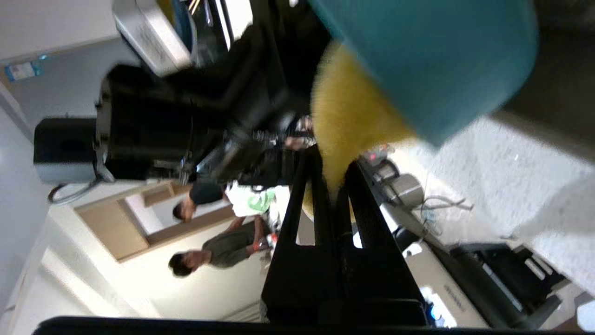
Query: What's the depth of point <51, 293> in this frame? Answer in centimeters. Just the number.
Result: 275.1
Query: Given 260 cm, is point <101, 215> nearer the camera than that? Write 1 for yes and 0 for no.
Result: 0
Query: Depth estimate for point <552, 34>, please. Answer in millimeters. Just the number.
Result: 355
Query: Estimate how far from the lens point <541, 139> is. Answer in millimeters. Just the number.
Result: 219
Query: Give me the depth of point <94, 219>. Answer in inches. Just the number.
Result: 129.9
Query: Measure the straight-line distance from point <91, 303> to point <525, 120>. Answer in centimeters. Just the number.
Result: 414.9
